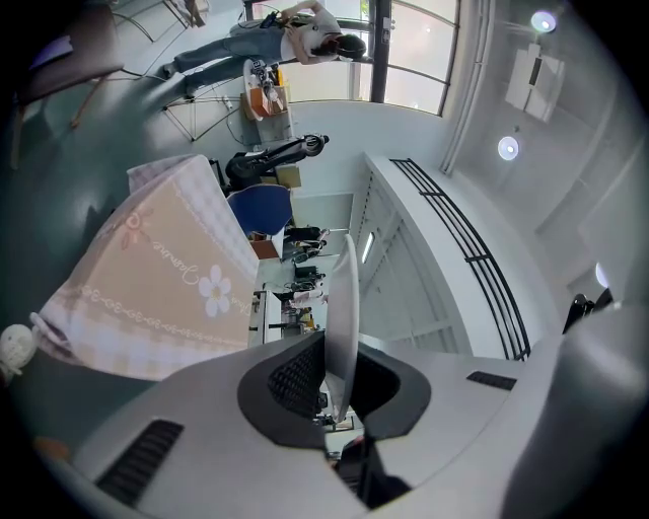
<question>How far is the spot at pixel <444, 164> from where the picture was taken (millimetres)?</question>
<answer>~3034mm</answer>
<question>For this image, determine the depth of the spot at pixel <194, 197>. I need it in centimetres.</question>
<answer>~34.7cm</answer>
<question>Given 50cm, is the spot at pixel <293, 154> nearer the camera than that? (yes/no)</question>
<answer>No</answer>
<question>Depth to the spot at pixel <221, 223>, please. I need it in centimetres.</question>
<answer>~49.7cm</answer>
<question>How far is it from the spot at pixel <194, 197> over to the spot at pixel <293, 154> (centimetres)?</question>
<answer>~81.5cm</answer>
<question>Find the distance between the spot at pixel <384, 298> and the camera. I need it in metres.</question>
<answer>~3.549m</answer>
